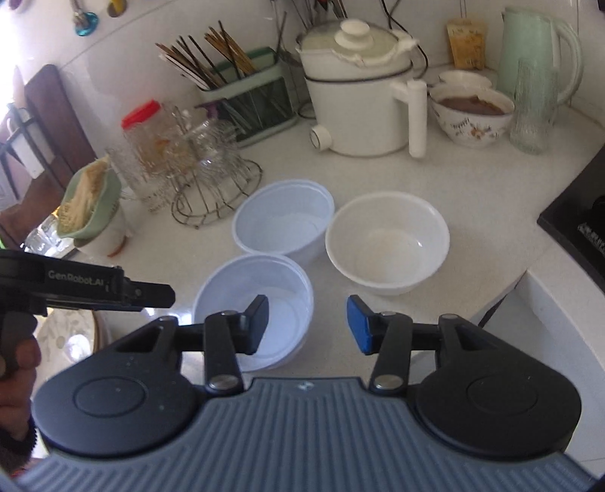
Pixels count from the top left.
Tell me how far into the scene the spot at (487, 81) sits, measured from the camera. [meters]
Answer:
Around 0.426 m.
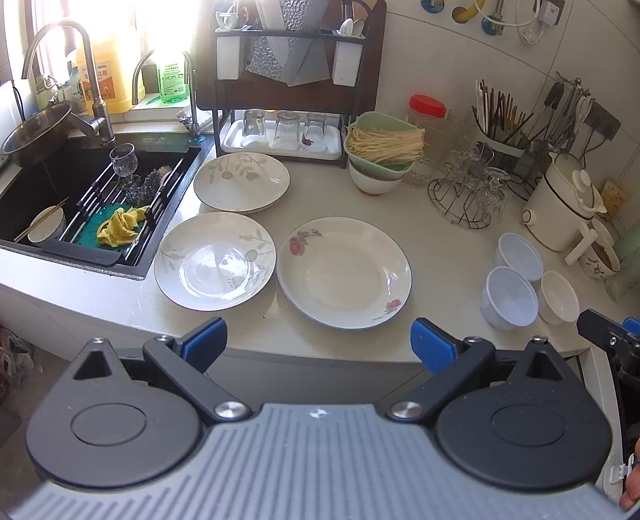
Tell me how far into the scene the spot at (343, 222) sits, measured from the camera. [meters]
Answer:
Around 0.498 m.
